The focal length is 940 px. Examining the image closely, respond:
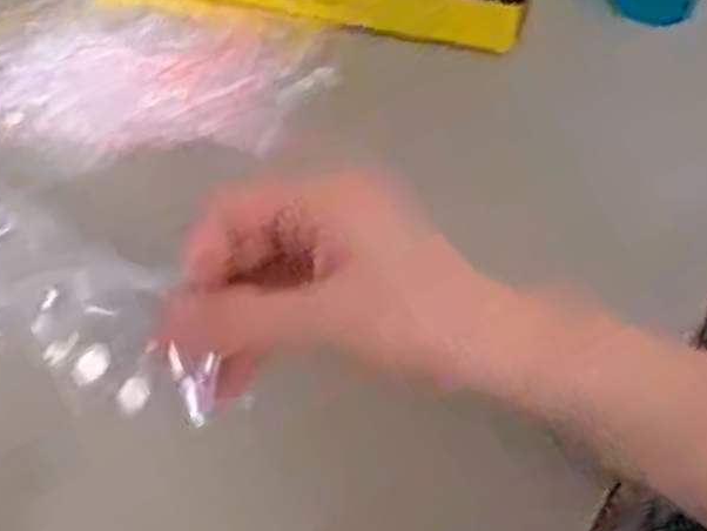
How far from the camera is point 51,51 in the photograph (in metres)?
0.57

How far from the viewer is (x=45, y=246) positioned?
1.512 ft

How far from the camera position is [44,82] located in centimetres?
54.0

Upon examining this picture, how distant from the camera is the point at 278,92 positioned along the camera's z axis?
543 millimetres

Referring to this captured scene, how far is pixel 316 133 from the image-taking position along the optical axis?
535 mm

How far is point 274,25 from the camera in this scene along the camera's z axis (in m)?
0.61

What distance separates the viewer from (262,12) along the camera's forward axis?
61.4 centimetres

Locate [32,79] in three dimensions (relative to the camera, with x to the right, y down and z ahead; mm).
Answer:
(-189, -110, 542)

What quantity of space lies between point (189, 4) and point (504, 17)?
0.21 meters

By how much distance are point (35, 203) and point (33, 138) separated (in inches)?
2.34

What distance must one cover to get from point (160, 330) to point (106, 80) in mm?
250

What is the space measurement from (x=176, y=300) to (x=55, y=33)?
314 millimetres

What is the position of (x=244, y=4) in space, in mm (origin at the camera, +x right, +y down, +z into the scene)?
(-73, -177, 617)

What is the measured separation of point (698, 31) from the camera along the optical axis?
28.53 inches

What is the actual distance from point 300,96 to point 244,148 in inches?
1.86

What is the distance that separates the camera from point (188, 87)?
0.55 metres

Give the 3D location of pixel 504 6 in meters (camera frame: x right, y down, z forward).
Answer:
(0.098, -0.169, 0.592)
